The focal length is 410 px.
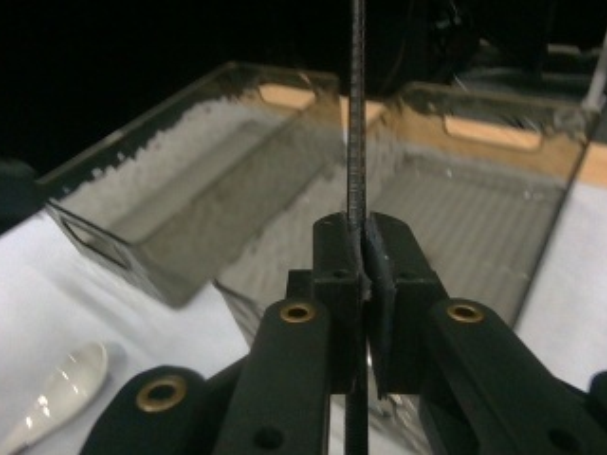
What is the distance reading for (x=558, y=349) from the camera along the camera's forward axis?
247mm

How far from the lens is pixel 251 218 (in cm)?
36.0

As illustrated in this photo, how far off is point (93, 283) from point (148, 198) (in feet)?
0.377

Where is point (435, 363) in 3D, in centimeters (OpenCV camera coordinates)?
(2.3, 2.3, 7.0)

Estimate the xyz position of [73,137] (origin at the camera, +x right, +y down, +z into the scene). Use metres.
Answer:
(-0.516, -0.202, 0.937)

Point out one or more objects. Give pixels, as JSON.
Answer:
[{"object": "stick", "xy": [355, 114]}]

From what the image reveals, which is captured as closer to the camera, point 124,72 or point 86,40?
point 86,40

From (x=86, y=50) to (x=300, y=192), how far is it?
0.780 metres

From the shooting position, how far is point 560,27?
166.8cm

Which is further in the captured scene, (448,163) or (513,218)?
(448,163)

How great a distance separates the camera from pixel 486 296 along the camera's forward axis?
0.281 meters

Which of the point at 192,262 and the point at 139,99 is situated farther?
the point at 139,99

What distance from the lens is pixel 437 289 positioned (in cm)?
7.5

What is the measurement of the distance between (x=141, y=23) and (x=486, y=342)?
1160 mm

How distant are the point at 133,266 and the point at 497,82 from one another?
1.840m

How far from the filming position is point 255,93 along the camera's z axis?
498mm

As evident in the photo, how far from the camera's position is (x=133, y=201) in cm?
43.4

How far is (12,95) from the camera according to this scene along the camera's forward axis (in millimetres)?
815
